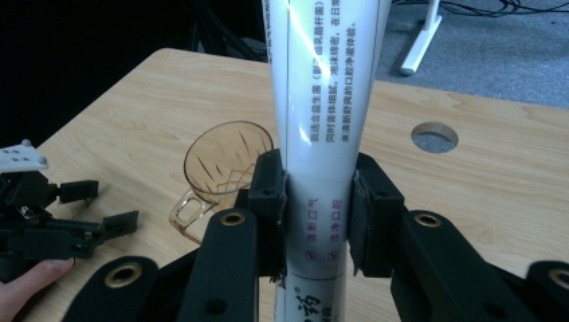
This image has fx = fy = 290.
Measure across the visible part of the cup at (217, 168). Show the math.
Actual size ≈ 10.8 cm
Edges: (172, 224), (253, 124)
Size in pixels = √((253 - 172)² + (224 - 124)²) = 129 px
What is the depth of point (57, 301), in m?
0.295
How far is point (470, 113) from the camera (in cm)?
34.8
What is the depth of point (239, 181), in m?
0.319
